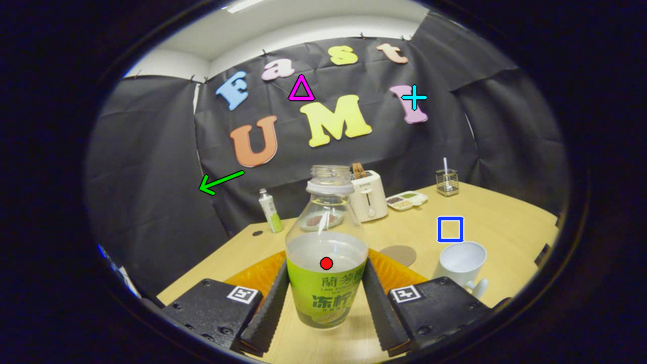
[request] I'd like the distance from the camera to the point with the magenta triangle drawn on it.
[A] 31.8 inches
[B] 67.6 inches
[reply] A
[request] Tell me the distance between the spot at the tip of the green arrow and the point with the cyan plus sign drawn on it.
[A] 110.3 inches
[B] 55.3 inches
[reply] B
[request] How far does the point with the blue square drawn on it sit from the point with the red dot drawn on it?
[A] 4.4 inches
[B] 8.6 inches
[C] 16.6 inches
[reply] C
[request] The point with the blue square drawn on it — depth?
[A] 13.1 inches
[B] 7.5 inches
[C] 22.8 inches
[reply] A
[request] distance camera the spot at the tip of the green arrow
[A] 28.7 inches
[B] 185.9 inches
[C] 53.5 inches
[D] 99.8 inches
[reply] A
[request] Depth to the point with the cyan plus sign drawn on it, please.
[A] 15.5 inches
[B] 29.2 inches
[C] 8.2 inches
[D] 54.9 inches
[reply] B
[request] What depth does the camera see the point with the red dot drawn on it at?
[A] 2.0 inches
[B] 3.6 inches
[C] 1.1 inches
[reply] B
